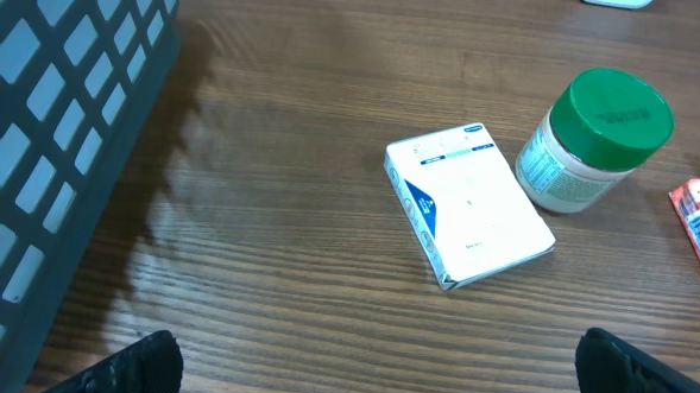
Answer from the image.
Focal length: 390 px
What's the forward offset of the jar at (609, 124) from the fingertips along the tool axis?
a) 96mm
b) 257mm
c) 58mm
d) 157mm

d

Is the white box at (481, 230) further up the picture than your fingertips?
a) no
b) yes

b

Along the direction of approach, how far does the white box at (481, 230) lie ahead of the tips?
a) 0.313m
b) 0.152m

b

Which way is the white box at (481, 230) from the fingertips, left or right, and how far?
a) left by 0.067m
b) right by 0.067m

b

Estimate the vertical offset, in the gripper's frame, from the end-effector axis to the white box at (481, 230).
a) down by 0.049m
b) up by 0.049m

a

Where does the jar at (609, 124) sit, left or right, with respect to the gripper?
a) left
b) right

b

